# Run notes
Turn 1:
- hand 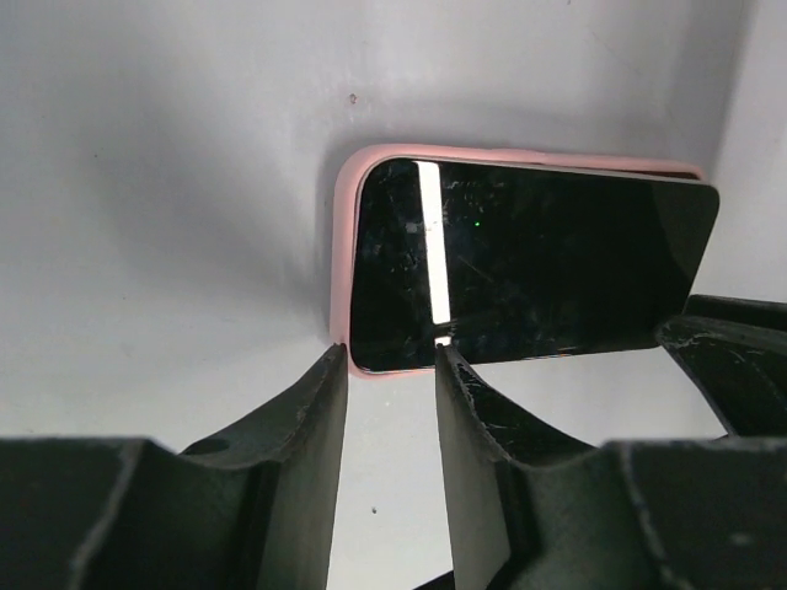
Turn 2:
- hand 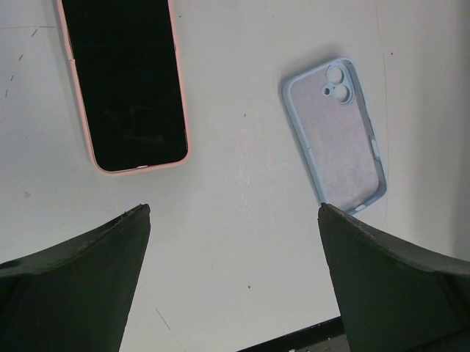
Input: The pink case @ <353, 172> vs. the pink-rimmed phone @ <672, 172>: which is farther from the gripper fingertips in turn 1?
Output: The pink-rimmed phone
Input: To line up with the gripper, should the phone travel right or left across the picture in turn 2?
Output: Right
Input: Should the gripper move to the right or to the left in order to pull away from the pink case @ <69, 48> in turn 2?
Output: Right
